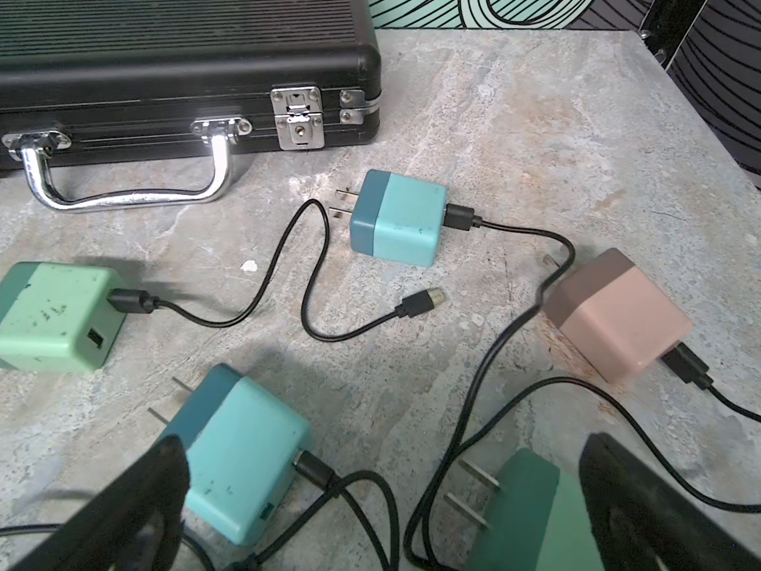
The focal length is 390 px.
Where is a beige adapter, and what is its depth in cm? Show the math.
Pixel: (608, 309)
Edges: (578, 350), (652, 281)
Span in the image = sqrt((652 - 578)**2 + (350 - 281)**2) = 101 px
Real span ~ 4.5 cm
Distance = focal length * real span / span in the image = 390 * 4.5 / 101 = 17.4 cm
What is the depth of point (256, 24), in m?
0.246
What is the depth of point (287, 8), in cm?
26.0
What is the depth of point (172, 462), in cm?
9.2
